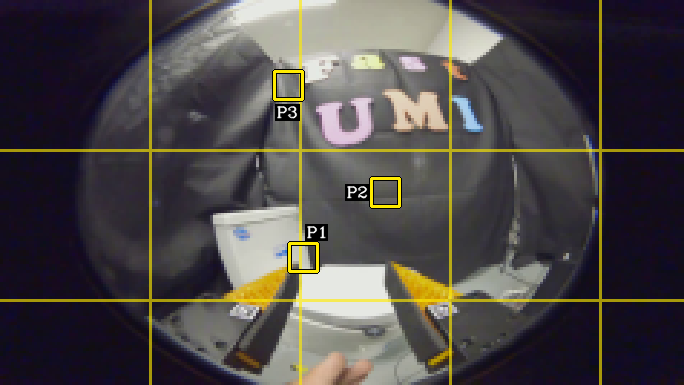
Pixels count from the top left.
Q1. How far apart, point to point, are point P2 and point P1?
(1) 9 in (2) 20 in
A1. 2

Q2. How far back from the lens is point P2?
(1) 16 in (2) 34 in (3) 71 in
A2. 2

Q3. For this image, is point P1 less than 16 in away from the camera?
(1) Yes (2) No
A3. 2

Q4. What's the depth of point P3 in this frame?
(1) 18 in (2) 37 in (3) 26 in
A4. 2

